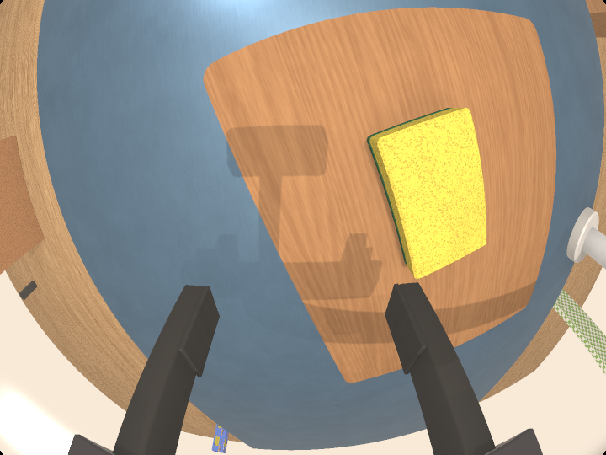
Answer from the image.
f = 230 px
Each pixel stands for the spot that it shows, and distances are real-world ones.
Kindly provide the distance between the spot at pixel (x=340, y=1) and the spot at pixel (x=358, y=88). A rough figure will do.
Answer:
7cm
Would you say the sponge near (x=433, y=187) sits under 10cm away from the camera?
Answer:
No
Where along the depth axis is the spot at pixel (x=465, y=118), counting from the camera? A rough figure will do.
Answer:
11cm
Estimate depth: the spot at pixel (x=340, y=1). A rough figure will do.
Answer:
10cm
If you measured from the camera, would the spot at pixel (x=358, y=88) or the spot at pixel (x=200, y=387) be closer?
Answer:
The spot at pixel (x=358, y=88)
